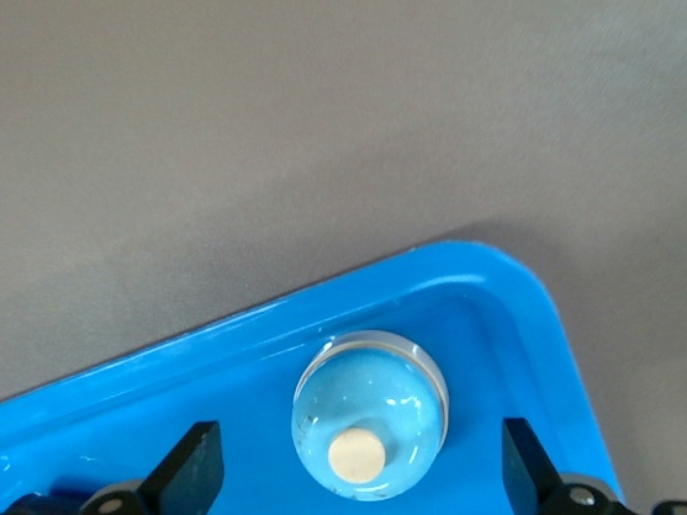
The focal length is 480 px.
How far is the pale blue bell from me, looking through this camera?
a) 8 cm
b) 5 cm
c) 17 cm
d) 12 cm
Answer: c
